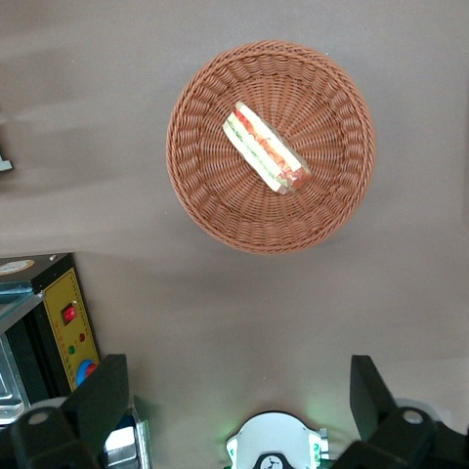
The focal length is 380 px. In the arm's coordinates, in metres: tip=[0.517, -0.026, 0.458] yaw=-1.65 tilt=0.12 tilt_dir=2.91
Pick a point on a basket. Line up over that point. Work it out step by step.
Basket: at (200, 187)
Going straight down, the gripper lands at: (265, 193)
Error right in the image: about -0.099 m
Error up in the image: about 0.012 m
Image right, in the arm's axes = (cos(yaw), sin(yaw)) = (cos(-1.65), sin(-1.65)) = (-0.079, -0.997)
Image up, in the arm's axes = (-sin(yaw), cos(yaw)) = (0.997, -0.079)
Move = error right * image right + error up * image up = -0.099 * (-0.079, -0.997) + 0.012 * (0.997, -0.079) = (0.020, 0.098) m
Goal = tip + move = (0.517, -0.026) + (0.020, 0.098) = (0.537, 0.072) m
Length of the move = sqrt(0.020^2 + 0.098^2) = 0.100 m
Lined up before moving (within 0.02 m)? 0.100 >= 0.02, so no
